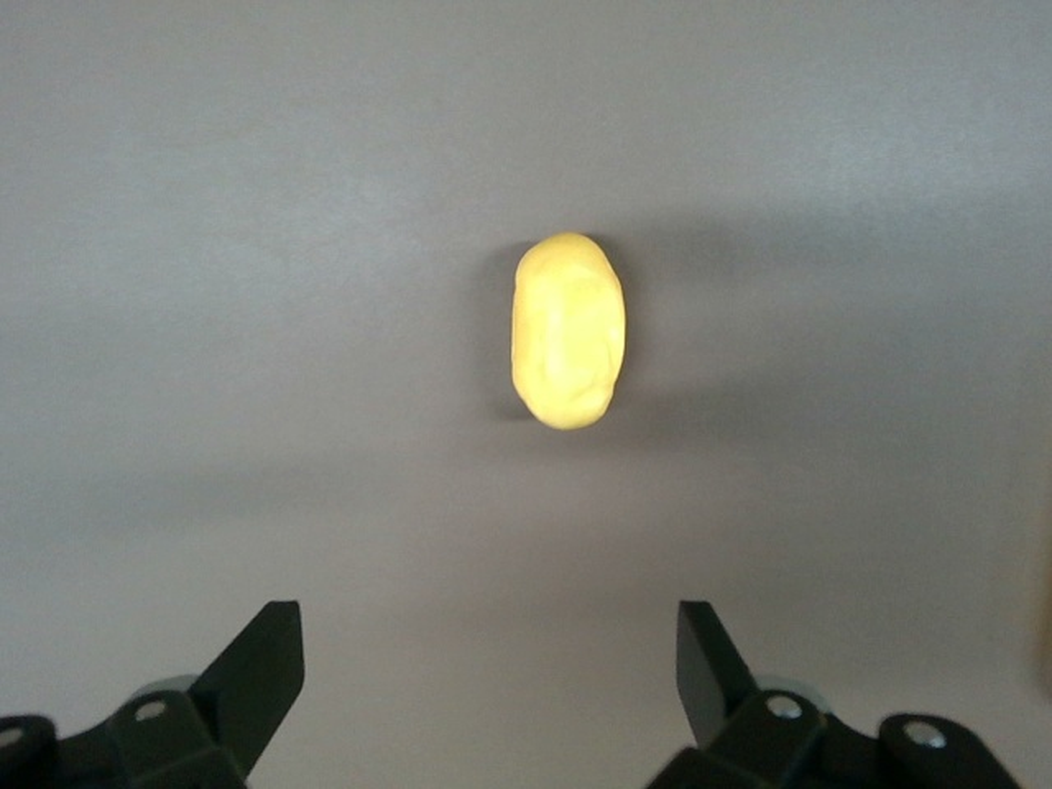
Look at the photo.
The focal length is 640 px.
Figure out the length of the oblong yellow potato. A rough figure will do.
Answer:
Approximately 84 mm.
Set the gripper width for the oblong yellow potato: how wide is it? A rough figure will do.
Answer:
Approximately 48 mm.
